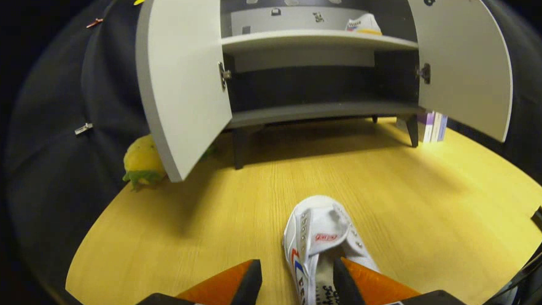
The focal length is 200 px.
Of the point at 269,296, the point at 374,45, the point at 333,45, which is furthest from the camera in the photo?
the point at 333,45

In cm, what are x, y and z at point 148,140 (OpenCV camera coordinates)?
(-33.2, -4.4, 45.9)

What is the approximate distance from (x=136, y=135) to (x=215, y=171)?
590 millimetres

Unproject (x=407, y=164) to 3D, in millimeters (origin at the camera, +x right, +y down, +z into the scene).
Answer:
(303, 25, 361)

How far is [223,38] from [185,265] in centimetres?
45.2

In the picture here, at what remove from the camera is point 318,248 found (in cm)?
16.9

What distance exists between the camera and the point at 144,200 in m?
0.376

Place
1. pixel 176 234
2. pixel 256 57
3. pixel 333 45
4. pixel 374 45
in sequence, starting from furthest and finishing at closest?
pixel 256 57 → pixel 333 45 → pixel 374 45 → pixel 176 234

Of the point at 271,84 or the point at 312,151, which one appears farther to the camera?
the point at 271,84

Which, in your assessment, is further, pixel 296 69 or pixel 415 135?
pixel 296 69

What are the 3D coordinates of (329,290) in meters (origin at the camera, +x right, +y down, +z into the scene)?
(0.051, 0.149, 0.137)

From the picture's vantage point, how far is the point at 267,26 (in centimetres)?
52.6

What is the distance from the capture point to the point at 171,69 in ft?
0.537

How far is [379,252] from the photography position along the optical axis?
0.187 m

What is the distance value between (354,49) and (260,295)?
73.4 cm

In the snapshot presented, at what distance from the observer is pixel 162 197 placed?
1.251 ft

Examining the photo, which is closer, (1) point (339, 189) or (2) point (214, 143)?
(1) point (339, 189)

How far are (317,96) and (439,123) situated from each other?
0.383m

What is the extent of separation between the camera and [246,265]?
12.5cm

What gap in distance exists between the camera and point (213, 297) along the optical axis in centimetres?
7.8

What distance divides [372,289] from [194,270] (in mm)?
227

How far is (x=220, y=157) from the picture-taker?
0.539m

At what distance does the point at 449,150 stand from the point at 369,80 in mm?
387
